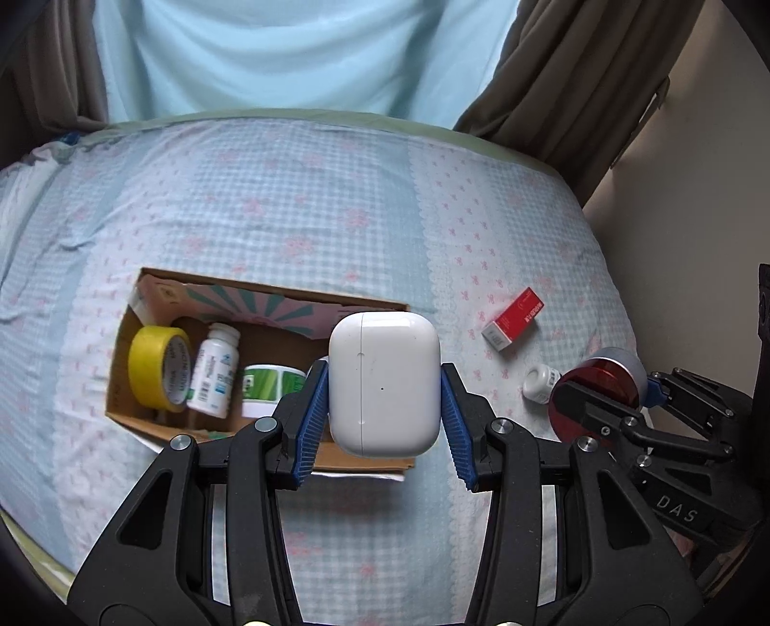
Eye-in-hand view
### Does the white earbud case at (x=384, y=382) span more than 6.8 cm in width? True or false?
false

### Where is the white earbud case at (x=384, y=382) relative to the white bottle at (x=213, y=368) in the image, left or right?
right

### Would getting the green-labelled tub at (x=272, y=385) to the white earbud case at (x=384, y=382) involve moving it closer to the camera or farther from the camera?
closer

